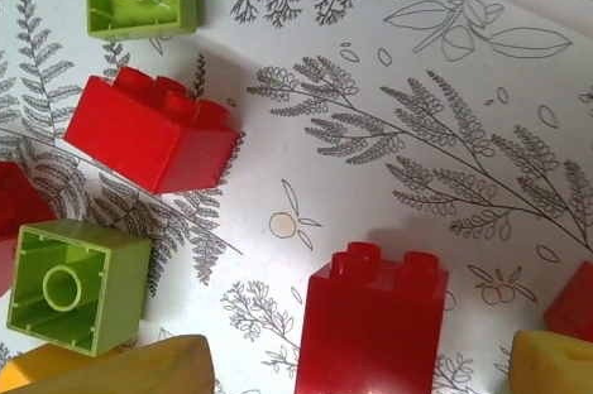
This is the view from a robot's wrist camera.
Grasp planning: width of the red two-stud brick @ 167,142? Answer: Approx. 4.2 cm.
What depth would a depth sensor at the camera report for the green brick @ 80,272? Answer: Approx. 14.2 cm.
Camera-to-red two-stud brick @ 167,142 range? Answer: Approx. 12.3 cm.
